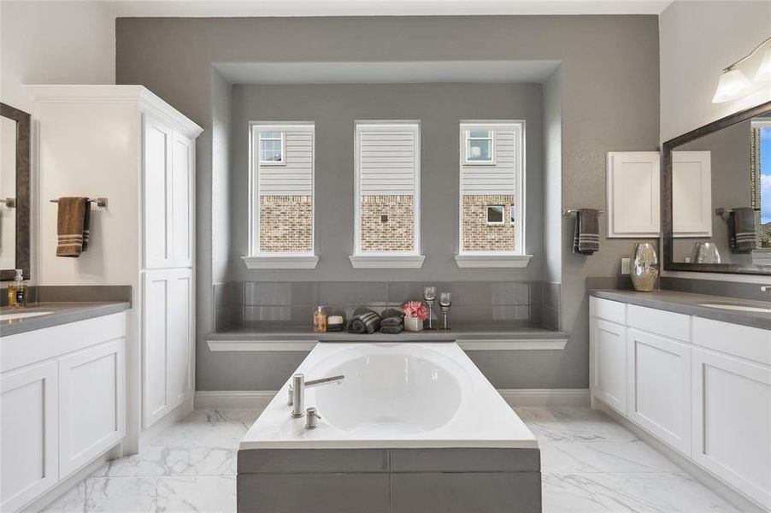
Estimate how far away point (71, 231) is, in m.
2.311
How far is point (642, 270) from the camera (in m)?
2.973
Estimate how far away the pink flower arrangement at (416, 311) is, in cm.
324.6
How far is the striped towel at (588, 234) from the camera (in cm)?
306.2
